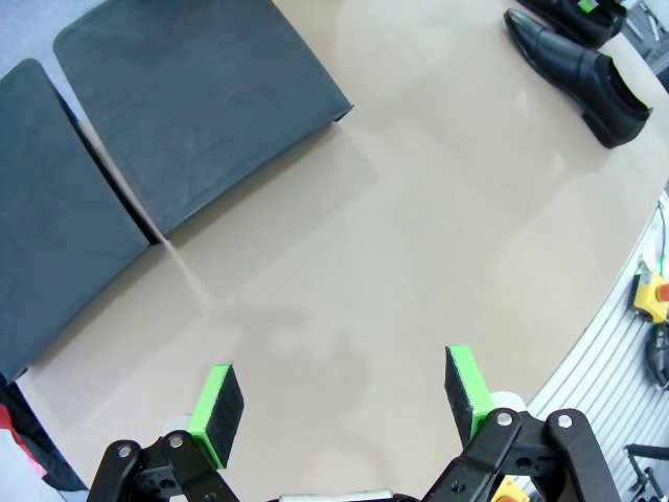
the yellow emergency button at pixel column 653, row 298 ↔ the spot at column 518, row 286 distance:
40.4 cm
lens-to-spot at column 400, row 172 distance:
40.9 cm
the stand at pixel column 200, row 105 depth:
30.9 cm
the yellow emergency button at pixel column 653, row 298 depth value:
53.0 cm
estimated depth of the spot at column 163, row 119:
30.1 cm
